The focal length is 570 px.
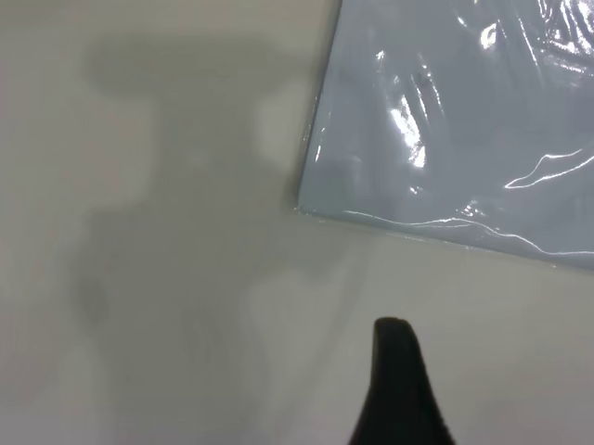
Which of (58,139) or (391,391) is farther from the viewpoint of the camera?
(58,139)

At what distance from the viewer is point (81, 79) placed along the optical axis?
0.930 feet

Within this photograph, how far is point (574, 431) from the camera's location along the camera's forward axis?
1.248 feet

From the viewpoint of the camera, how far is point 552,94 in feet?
1.080

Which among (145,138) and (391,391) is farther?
(145,138)

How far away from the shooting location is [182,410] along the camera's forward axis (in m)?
0.327

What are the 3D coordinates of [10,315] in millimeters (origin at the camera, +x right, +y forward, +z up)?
(-152, 299, -45)

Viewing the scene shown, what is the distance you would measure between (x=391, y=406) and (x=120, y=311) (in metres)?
0.246

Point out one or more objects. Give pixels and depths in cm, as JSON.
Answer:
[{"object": "bag", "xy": [464, 121], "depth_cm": 32.3}]

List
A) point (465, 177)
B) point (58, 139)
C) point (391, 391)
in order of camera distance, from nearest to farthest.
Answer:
point (391, 391)
point (58, 139)
point (465, 177)

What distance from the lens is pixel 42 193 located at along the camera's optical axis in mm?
290

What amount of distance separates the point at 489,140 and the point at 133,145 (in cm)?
19.7

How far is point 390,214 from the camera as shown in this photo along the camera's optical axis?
1.070 ft

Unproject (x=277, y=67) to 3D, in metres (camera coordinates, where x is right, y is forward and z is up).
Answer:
(-0.014, 0.299, 0.085)

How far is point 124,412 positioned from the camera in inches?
12.62

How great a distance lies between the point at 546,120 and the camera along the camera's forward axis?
0.332 m

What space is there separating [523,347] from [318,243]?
0.494 feet

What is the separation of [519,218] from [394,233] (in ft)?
0.252
